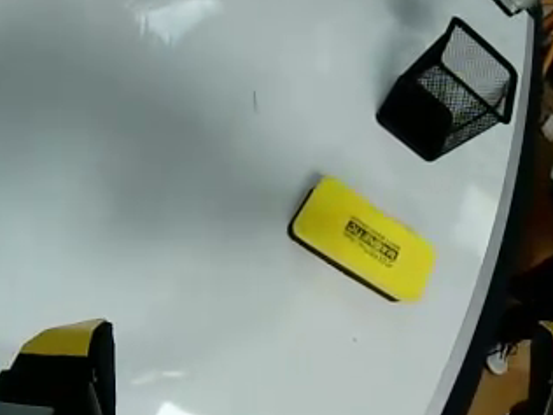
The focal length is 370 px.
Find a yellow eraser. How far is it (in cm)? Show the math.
Location: (335, 223)
Opposite edges: (346, 272), (384, 215)
Size in pixels = √((384 - 346)² + (272 - 215)²) = 69 px
Actual size ≈ 5.1 cm
Depth = focal length × actual size / size in pixels = 370 × 5.1 / 69 = 27.3 cm
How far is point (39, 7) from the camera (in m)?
0.242
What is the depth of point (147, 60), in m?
0.269
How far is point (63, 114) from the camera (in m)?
0.228
